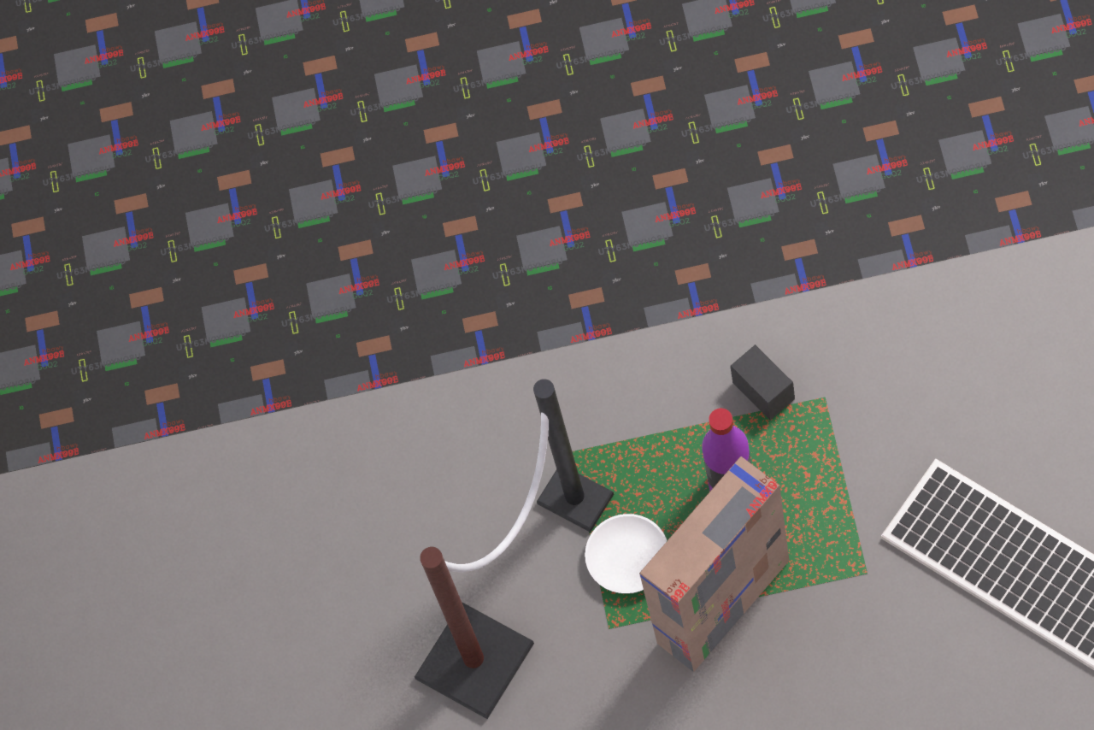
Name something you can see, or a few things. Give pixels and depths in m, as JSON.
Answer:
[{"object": "bowl", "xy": [622, 551], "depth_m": 4.396}, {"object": "box", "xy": [716, 563], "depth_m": 4.101}]

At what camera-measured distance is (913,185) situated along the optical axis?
5.47 meters

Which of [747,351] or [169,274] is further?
[169,274]

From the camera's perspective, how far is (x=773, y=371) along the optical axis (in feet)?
14.47

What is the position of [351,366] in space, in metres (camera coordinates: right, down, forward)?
(-0.320, 0.002, 5.453)

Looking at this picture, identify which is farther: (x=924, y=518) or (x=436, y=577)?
(x=924, y=518)

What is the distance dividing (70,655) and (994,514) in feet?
4.05

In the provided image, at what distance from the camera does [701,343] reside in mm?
4505

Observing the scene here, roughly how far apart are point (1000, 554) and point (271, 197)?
5.668 ft

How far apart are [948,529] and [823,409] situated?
0.794 ft

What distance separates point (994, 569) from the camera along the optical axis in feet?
14.16

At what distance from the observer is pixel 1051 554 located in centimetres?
432.0

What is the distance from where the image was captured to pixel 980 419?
441.8 centimetres

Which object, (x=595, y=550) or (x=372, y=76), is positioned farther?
(x=372, y=76)

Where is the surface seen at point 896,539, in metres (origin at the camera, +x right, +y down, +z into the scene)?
(0.457, 0.228, 4.351)

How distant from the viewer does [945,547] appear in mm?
4336

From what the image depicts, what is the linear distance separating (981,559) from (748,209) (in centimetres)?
128.8

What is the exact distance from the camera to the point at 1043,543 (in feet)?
14.19
